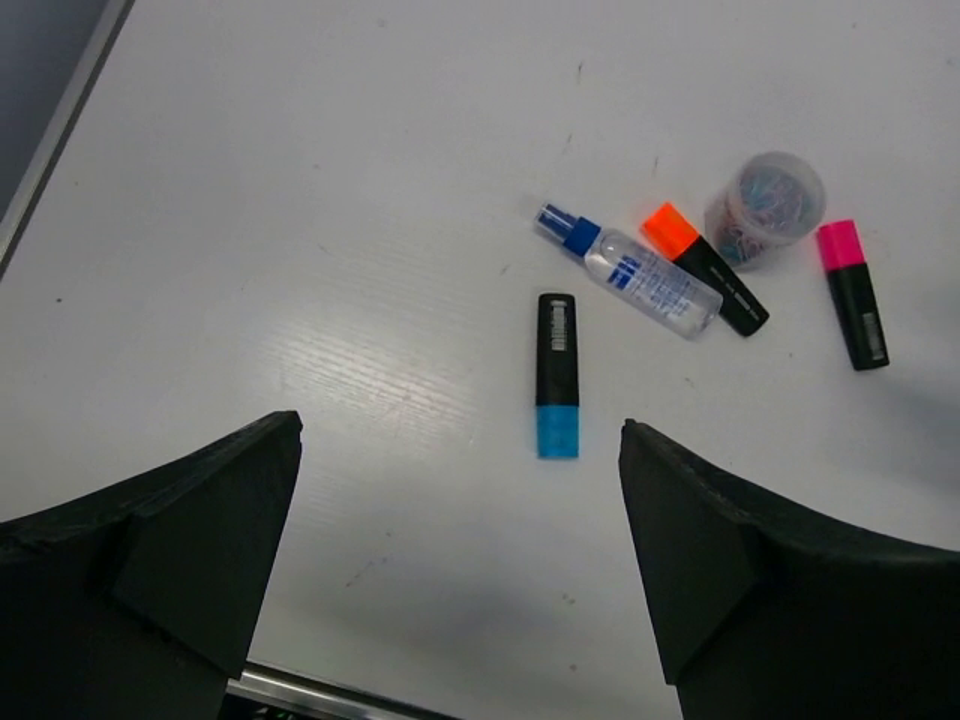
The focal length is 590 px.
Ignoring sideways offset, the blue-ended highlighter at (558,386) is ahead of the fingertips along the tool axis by 14 cm.
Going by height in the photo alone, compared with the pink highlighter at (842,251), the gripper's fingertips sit lower.
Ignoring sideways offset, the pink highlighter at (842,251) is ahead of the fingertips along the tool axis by 23 cm.
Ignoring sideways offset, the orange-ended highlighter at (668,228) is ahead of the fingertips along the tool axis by 24 cm.
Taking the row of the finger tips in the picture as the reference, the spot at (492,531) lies below it.
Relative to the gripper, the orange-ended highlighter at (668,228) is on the right.
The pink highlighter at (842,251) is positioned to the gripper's right.
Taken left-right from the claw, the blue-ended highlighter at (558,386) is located 5 cm right.
